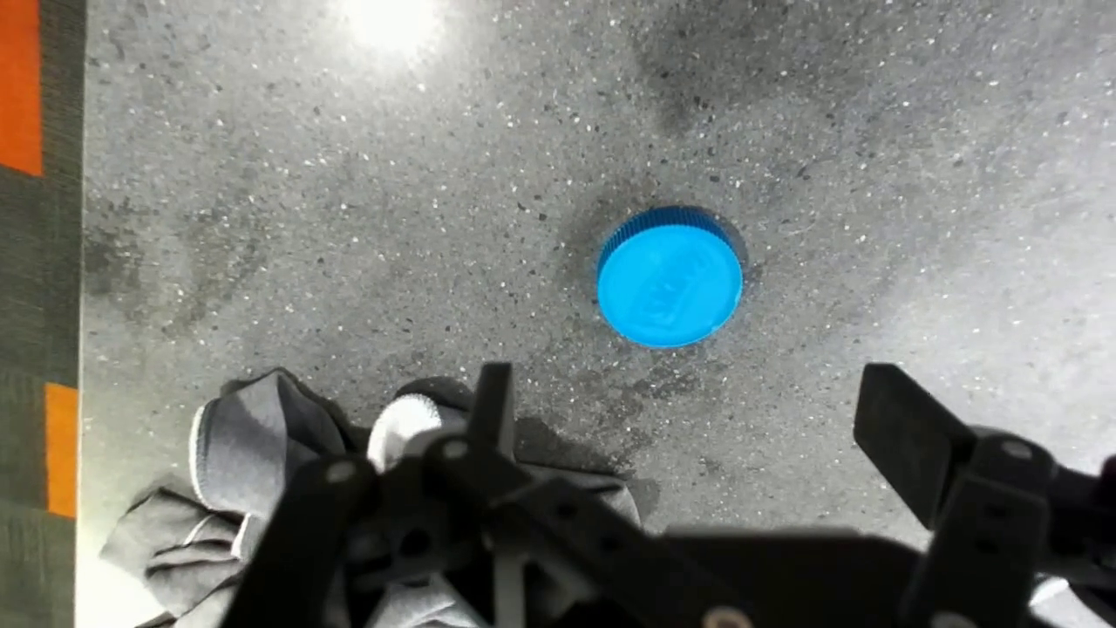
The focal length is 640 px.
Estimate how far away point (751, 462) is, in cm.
40.9
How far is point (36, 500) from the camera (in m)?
1.49
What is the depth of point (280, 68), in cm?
28.0
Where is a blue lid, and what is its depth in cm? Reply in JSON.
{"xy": [670, 283], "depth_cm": 31.5}
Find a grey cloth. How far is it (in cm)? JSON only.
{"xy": [254, 445], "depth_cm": 34.8}
